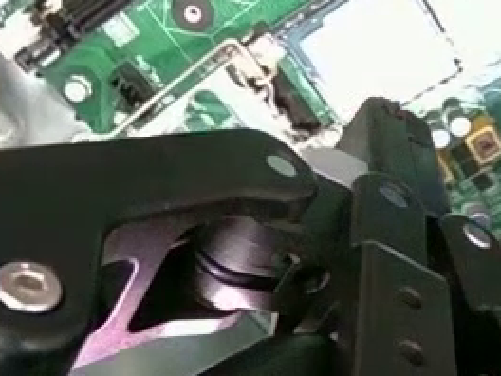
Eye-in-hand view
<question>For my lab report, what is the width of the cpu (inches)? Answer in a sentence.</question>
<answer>For the cpu, the width is 1.5 in.</answer>
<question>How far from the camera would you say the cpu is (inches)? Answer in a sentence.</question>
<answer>In camera coordinates, the cpu has a depth of 8.6 in.</answer>
